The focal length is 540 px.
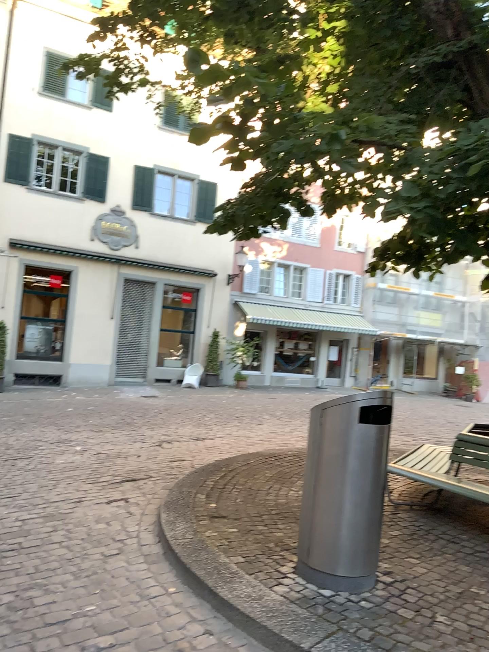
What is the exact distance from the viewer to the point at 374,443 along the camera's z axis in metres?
3.16

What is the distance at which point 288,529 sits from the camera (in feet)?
13.3

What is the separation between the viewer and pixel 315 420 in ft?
10.8

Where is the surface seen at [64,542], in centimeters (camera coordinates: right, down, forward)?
(-128, 159, 385)

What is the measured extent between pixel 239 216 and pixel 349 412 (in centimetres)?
194

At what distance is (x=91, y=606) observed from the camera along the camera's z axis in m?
3.00

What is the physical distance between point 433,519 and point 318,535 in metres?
1.69

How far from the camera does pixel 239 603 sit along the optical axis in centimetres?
292

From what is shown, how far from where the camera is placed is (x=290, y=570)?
10.8 feet

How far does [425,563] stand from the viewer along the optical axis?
3.59 metres

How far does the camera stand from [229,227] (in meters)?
4.41

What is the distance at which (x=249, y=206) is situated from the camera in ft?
14.6

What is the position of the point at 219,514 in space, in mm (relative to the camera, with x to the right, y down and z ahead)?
(-195, 1557, 4316)

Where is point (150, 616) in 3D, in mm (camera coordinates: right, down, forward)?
(-502, 1600, 2916)
